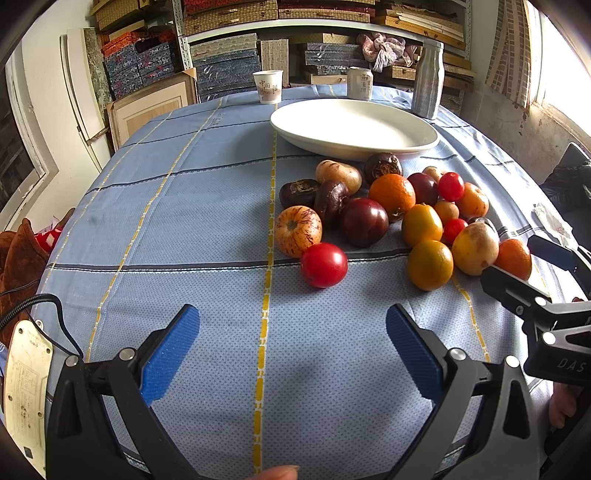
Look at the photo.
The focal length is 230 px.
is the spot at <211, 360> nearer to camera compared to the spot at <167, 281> yes
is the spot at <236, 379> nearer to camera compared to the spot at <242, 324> yes
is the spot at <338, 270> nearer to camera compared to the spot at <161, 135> yes
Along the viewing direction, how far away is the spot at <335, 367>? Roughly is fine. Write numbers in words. twelve centimetres
